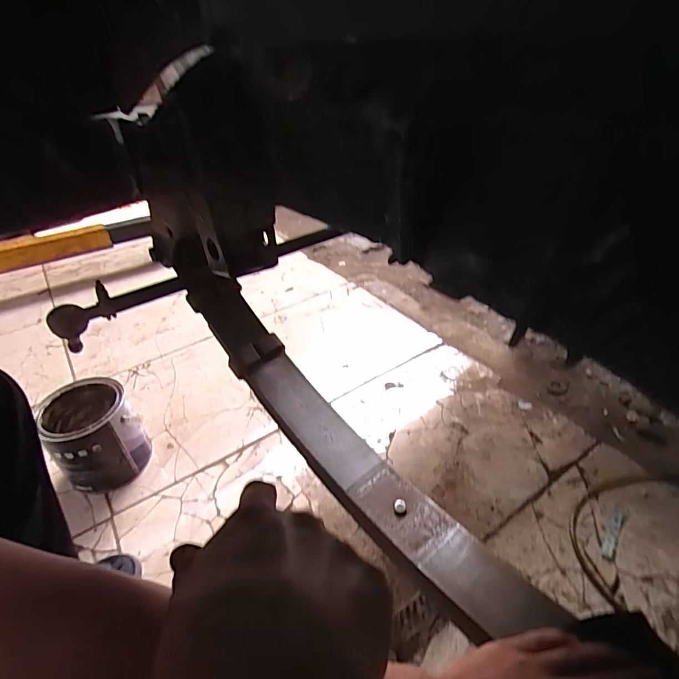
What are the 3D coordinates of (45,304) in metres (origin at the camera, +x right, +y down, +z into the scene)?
(-0.841, -0.099, 1.226)

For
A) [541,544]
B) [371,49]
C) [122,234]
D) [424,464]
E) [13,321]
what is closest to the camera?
[371,49]

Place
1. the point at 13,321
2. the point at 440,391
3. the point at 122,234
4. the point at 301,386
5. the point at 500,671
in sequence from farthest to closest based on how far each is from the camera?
the point at 122,234, the point at 13,321, the point at 440,391, the point at 301,386, the point at 500,671

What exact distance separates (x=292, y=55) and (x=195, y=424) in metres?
0.819

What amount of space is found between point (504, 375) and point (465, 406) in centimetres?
13.2

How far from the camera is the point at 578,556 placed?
2.080 ft

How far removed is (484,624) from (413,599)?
256 mm

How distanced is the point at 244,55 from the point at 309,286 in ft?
3.731

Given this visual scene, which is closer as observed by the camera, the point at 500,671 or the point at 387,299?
the point at 500,671

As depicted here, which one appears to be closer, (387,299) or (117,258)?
(387,299)

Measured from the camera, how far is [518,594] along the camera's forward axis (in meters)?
0.370

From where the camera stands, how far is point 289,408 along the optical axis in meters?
0.529

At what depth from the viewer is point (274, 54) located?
18.1cm

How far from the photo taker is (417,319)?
3.729ft

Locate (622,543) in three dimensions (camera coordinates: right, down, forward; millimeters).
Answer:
(419, 302, 635)

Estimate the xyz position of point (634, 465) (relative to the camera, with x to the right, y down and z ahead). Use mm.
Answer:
(506, 215, 736)

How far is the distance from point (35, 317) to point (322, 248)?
856 millimetres

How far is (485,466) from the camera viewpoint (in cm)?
76.3

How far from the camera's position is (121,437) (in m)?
0.730

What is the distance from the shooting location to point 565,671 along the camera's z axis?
29.8 cm

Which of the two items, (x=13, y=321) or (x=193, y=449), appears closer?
(x=193, y=449)

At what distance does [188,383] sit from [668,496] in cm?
93.2

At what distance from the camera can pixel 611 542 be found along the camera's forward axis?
0.640 metres
